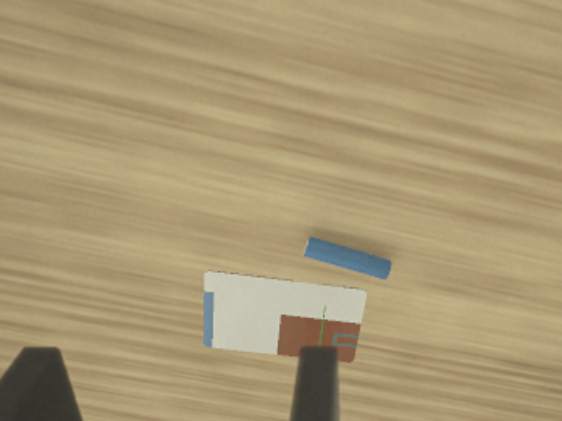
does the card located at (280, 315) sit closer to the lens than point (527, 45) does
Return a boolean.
false
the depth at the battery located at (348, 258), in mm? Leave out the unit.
290
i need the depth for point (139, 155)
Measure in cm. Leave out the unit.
28.7
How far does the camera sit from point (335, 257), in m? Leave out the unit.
0.290
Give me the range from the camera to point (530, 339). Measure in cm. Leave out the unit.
31.5
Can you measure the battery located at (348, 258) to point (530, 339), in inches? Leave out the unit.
4.7
